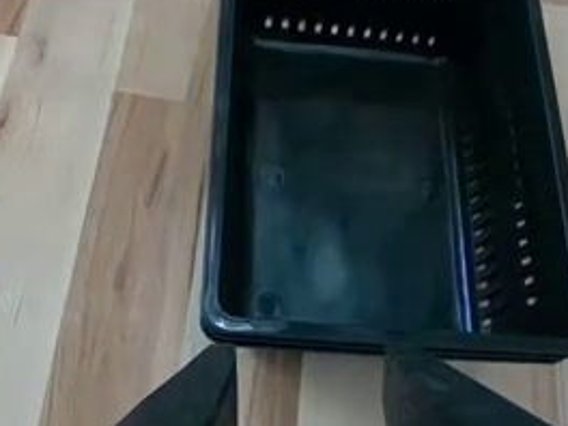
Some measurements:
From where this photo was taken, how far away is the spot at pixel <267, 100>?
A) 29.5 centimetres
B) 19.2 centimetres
A) 29.5 centimetres

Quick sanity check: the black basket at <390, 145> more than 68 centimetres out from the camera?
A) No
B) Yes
A) No

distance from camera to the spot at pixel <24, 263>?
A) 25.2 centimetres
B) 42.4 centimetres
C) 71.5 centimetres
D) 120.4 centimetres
A) 25.2 centimetres

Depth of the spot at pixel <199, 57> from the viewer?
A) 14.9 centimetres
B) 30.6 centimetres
B) 30.6 centimetres

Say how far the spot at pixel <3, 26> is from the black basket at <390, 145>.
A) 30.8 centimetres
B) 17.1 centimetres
B) 17.1 centimetres

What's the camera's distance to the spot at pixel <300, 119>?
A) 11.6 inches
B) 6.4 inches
A) 11.6 inches

